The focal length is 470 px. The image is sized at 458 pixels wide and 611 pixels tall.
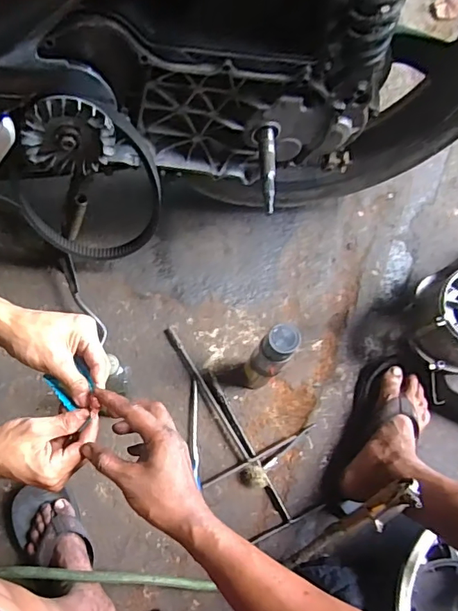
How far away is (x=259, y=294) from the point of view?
3.109ft

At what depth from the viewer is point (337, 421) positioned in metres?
0.862

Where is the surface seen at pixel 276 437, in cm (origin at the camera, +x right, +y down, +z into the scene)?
(8.3, 23.7, 83.9)

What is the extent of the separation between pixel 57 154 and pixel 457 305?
63.5 centimetres

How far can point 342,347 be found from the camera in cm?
93.4

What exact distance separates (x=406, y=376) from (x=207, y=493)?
0.391 meters

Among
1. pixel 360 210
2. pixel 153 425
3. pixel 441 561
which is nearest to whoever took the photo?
pixel 153 425

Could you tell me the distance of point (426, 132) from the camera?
0.880 metres

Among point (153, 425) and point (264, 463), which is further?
point (264, 463)

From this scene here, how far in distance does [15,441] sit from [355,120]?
595mm

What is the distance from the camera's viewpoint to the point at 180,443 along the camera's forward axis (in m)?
0.416

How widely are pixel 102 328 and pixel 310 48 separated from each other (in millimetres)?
473

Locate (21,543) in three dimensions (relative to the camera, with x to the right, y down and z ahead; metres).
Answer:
(-0.334, 0.383, 0.659)

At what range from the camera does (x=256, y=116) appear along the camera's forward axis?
702 millimetres

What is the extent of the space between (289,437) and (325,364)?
153 millimetres

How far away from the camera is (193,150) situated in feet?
2.508

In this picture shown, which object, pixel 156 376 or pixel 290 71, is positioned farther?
pixel 156 376

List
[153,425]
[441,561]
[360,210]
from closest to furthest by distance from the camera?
1. [153,425]
2. [441,561]
3. [360,210]

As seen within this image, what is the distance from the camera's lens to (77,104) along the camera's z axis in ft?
1.887

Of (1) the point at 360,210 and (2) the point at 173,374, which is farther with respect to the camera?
(1) the point at 360,210

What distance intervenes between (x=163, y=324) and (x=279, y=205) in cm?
32.0

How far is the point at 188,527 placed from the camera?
36.5 centimetres

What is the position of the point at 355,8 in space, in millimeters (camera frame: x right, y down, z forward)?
(111, -274, 603)
